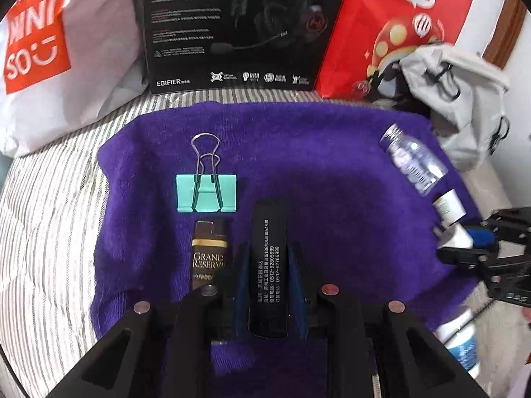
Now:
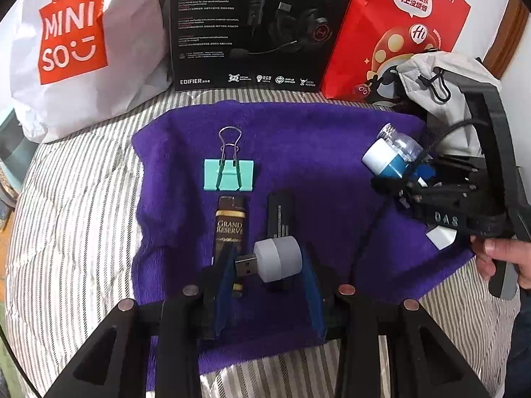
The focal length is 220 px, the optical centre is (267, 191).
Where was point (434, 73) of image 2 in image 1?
[441, 68]
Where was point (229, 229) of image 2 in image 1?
[207, 262]
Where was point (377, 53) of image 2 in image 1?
[378, 46]
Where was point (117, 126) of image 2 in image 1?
[88, 136]
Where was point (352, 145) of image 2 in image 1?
[353, 151]
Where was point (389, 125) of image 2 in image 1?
[395, 126]
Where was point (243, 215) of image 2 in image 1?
[224, 244]
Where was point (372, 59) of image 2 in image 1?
[372, 53]
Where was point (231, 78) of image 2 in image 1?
[214, 77]
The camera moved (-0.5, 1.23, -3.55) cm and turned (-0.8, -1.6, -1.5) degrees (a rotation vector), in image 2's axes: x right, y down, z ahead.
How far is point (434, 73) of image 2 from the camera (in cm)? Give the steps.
In image 1: (441, 68)
Lens distortion: too large to triangulate
Estimated depth ≈ 19.5 cm
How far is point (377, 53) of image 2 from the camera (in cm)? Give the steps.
In image 1: (378, 46)
Lens distortion: too large to triangulate
Estimated depth ≈ 22.9 cm
